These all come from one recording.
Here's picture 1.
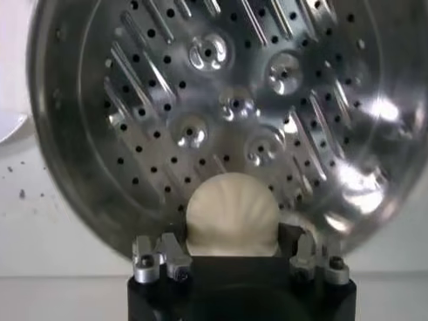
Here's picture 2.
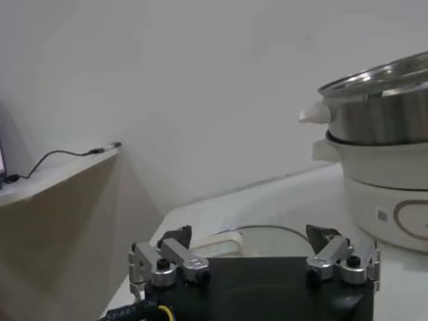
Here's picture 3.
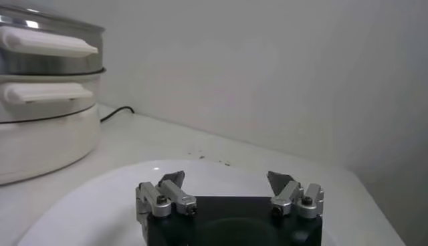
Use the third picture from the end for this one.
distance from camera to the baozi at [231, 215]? Looking through the camera, the baozi at [231, 215] is about 8.3 inches away.
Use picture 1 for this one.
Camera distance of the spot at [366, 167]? The spot at [366, 167] has a depth from the camera of 10.0 inches.
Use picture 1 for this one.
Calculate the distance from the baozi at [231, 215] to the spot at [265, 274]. The distance from the baozi at [231, 215] to the spot at [265, 274] is 2.7 inches.
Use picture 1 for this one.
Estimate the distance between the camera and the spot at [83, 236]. From the lens, the spot at [83, 236] is about 17.7 inches away.
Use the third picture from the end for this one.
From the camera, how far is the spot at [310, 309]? Seen from the camera, the spot at [310, 309] lies at a depth of 4.9 inches.
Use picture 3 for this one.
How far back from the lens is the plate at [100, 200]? The plate at [100, 200] lies at roughly 10.5 inches from the camera.
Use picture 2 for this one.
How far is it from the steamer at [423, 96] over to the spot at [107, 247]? The real-world distance between the steamer at [423, 96] and the spot at [107, 247] is approximately 35.1 inches.
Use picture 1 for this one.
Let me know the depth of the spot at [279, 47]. The depth of the spot at [279, 47] is 9.7 inches.
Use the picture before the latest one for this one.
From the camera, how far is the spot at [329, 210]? The picture puts the spot at [329, 210] at a depth of 20.2 inches.
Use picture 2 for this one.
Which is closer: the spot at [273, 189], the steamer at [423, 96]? When the spot at [273, 189] and the steamer at [423, 96] are compared by distance to the camera, the closer is the steamer at [423, 96].
